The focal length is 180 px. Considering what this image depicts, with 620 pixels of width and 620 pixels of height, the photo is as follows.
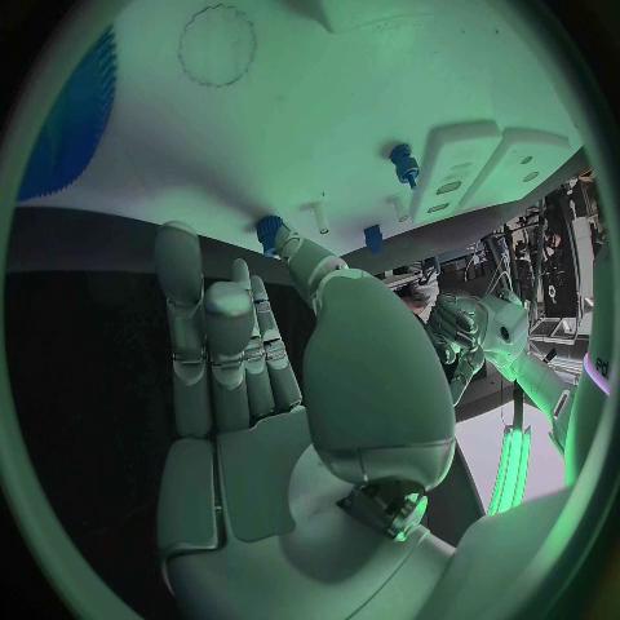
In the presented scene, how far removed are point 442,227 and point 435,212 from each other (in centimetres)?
12.8

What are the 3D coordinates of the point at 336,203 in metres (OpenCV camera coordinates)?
(0.024, -0.066, 0.123)

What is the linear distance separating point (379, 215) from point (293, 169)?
108 millimetres

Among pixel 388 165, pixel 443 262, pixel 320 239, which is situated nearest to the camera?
pixel 388 165

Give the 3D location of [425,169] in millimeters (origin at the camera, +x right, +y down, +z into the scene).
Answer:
(84, -78, 89)

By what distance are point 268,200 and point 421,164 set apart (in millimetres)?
107

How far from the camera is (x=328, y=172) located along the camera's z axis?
0.296 ft

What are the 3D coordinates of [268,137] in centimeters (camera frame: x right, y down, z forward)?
(-1.6, -6.0, 6.0)

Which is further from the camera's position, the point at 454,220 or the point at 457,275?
the point at 457,275

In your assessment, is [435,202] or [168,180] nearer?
[168,180]

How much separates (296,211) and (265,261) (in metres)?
0.114

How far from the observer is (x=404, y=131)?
0.209 ft

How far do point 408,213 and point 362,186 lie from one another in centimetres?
8.9

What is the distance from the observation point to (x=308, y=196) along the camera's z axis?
0.357ft

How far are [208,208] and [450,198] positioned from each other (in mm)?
199

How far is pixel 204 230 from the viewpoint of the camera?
0.106m

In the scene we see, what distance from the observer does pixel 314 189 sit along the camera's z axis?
0.103 metres

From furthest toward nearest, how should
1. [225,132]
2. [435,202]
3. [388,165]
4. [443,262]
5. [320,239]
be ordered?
1. [443,262]
2. [320,239]
3. [435,202]
4. [388,165]
5. [225,132]

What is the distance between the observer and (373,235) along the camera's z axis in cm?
17.6

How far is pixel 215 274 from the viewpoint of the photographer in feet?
0.689

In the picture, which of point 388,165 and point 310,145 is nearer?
point 310,145

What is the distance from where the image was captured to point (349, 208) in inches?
5.30

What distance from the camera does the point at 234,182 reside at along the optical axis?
78mm
